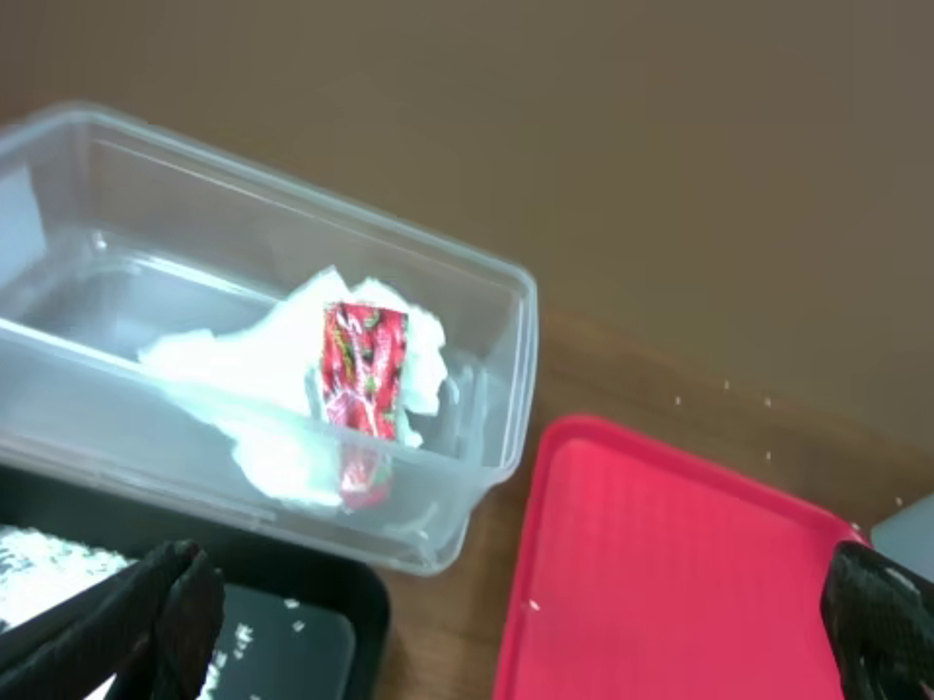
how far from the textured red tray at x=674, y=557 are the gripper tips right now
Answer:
About 380 millimeters.
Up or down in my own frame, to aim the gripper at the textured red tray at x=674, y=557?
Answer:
Down.
